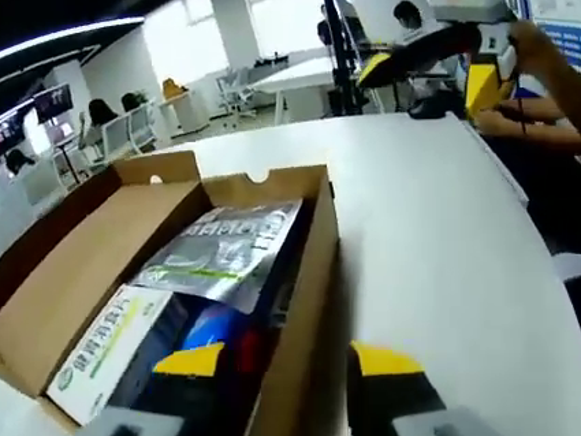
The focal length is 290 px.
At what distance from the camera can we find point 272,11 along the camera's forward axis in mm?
3538

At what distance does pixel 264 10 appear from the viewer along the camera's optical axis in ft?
11.606

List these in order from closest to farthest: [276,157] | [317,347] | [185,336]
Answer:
[185,336]
[317,347]
[276,157]

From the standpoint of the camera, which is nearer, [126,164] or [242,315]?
[242,315]

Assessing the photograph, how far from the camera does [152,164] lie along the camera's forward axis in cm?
34.1

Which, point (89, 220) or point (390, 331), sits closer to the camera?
point (390, 331)

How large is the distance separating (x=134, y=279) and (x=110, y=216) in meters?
0.133

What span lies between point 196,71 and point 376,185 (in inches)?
186.88

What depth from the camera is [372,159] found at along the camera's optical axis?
1.620ft

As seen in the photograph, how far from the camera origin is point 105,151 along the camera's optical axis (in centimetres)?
219.7

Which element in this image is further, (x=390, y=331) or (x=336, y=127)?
(x=336, y=127)

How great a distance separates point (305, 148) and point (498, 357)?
533mm

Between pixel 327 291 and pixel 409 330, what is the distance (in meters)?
0.082

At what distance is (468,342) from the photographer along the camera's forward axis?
186 mm

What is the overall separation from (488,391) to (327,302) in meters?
0.166

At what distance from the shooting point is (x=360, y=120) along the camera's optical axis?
0.703 meters

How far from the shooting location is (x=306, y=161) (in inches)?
21.43

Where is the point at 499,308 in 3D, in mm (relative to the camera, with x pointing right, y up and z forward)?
(189, -80, 198)

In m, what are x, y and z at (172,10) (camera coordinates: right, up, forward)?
(-1.944, 3.525, 3.604)

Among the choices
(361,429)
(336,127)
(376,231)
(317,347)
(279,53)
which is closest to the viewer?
(361,429)

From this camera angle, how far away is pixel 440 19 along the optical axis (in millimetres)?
212

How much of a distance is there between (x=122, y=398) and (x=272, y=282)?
0.504 ft

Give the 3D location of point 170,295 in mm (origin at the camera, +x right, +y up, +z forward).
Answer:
(-83, -54, 182)
